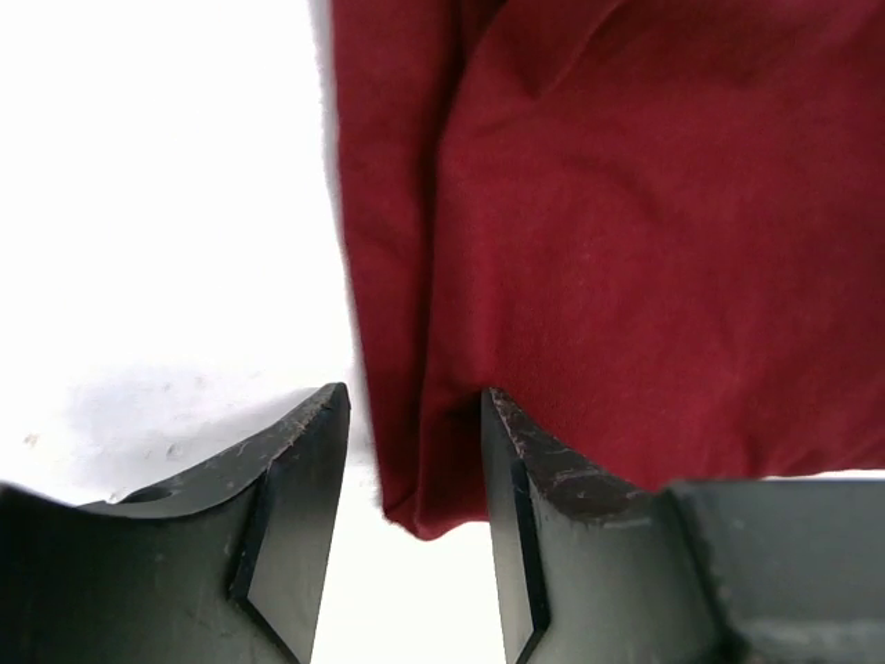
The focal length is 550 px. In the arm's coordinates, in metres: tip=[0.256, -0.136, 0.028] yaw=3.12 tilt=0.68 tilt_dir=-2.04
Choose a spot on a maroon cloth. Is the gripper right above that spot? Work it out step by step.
Maroon cloth: at (616, 204)
Going straight down, the gripper lands at: (403, 386)
Error right in the image ≈ 0.059 m
Error up in the image ≈ 0.050 m
Image right, in the arm's axes = (cos(yaw), sin(yaw)) = (cos(3.12), sin(3.12)) = (-1.000, 0.022)
Image up, in the arm's axes = (-sin(yaw), cos(yaw)) = (-0.022, -1.000)
Move = error right × image right + error up × image up = 0.059 × (-1.000, 0.022) + 0.050 × (-0.022, -1.000) = (-0.060, -0.049) m
Goal = tip + move = (0.256, -0.136) + (-0.060, -0.049) = (0.196, -0.185) m
Distance to move = √((-0.060)² + (-0.049)²) = 0.077 m
Lined up (within 0.02 m)? 0.077 ≥ 0.02, so no
